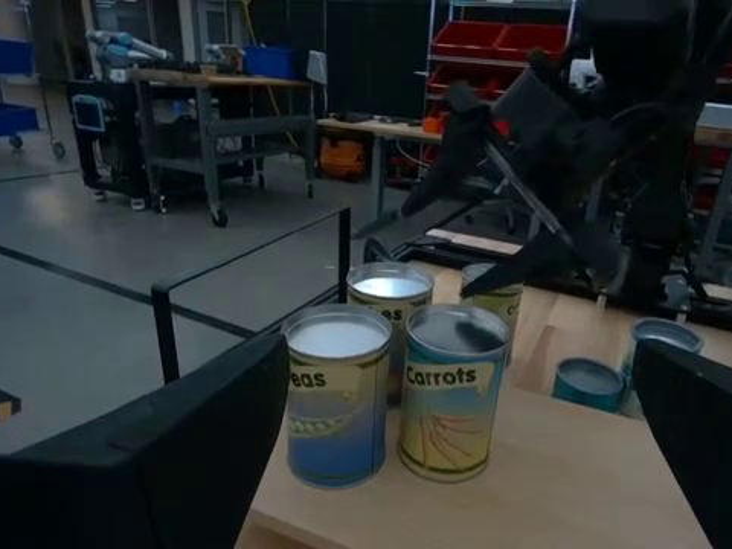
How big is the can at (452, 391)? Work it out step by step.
Real span ~ 11.7 cm
Edge pixels: (445, 481), (459, 305)
Apparent span = sqrt((459 - 445)**2 + (481 - 305)**2) = 177 px
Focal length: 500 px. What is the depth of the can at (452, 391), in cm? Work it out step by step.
Distance = focal length * real span / apparent span = 500 * 11.7 / 177 = 33.1 cm
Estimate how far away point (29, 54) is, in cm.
445.5
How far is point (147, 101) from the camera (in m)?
3.50
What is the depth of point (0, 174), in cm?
433.7
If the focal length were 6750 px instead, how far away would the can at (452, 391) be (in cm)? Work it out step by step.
Distance = focal length * real span / apparent span = 6750 * 11.7 / 177 = 446.2 cm
